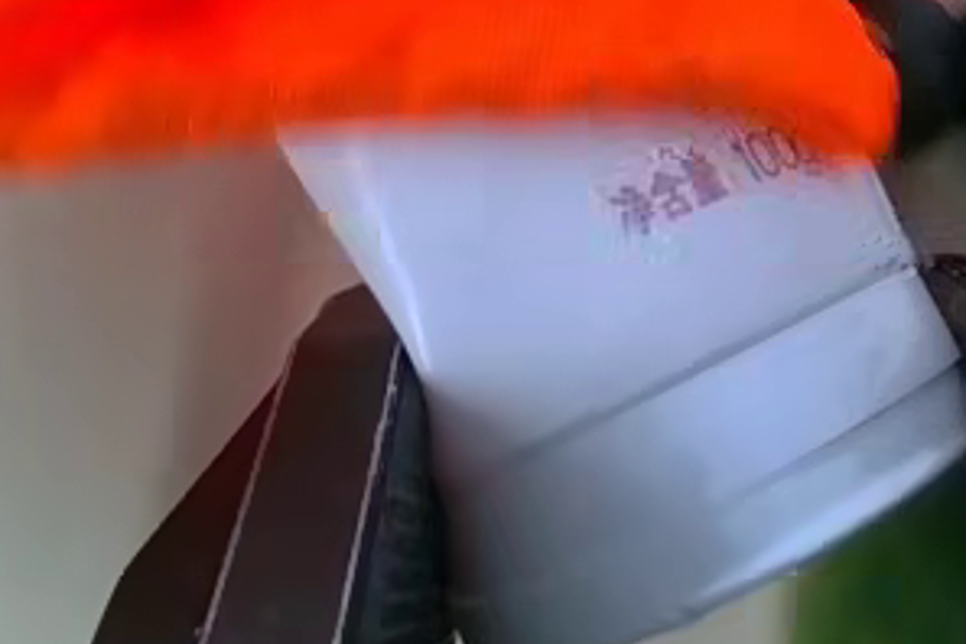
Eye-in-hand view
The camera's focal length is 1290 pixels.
<question>width of the white tube?</question>
<answer>about 3 centimeters</answer>
<question>What's the distance to the white tube from the camera position?</question>
<answer>about 8 centimeters</answer>
